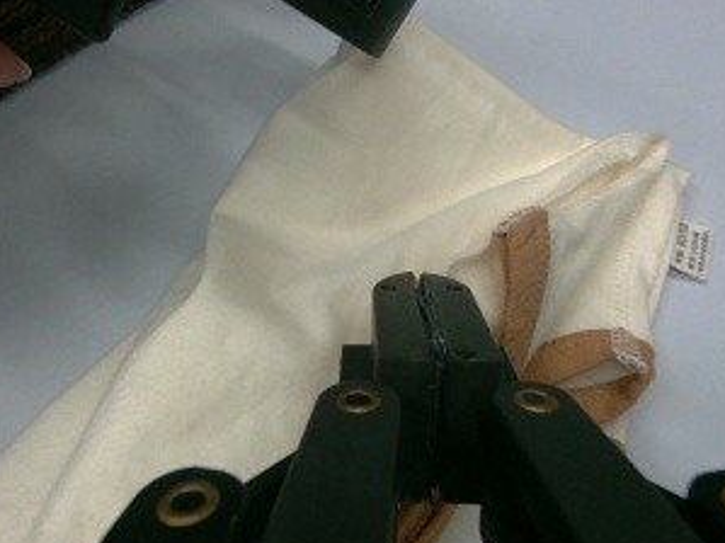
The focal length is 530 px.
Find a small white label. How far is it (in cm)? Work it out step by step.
Pixel: (692, 253)
Edges: (672, 248), (710, 254)
Size in pixels = sqrt((710 - 672)**2 + (254 - 248)**2) = 38 px
Physical size ~ 1.2 cm
Depth = focal length * physical size / size in pixels = 530 * 1.2 / 38 = 16.7 cm
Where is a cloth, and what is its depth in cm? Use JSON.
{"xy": [369, 214], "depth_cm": 16.2}
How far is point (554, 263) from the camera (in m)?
0.14
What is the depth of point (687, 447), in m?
0.13
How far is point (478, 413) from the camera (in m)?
0.08
